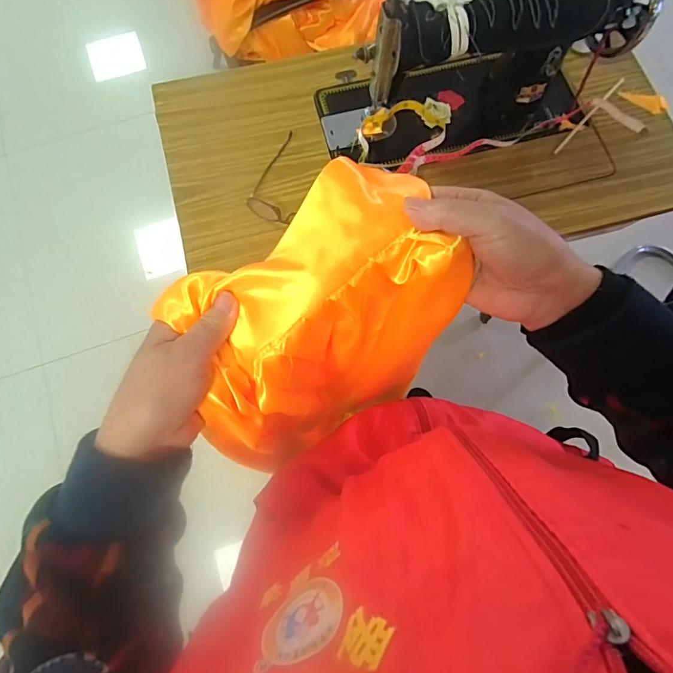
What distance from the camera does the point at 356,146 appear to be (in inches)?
26.47

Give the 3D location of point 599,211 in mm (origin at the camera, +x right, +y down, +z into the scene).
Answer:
(391, -187, 659)

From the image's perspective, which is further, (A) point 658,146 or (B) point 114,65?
(B) point 114,65

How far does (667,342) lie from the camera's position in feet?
0.886

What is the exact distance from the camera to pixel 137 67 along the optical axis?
161.7cm

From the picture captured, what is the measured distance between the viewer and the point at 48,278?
1.329 m

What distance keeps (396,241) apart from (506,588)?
0.192 m

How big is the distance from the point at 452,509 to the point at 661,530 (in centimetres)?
7.8

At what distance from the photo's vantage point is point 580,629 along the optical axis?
135 millimetres

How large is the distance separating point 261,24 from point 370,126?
511 mm

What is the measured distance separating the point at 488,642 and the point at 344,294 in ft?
0.635

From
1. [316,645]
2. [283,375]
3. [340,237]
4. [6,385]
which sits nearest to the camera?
[316,645]

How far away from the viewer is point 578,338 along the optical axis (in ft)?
0.980

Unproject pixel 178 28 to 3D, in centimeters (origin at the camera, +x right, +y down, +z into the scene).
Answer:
(-62.1, -121.1, 165.0)

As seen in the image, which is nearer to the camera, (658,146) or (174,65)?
(658,146)

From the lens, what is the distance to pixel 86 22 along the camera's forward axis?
1605 mm

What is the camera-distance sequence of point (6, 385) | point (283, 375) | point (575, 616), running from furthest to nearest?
point (6, 385) > point (283, 375) > point (575, 616)

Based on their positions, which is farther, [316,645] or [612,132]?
[612,132]

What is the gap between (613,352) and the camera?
11.36 inches

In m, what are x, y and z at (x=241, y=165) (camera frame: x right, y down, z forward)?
(-0.147, -0.265, 0.662)

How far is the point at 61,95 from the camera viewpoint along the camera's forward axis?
60.58 inches

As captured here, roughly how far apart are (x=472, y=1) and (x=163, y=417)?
0.612 meters

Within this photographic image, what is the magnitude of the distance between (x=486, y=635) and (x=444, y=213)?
0.209 metres
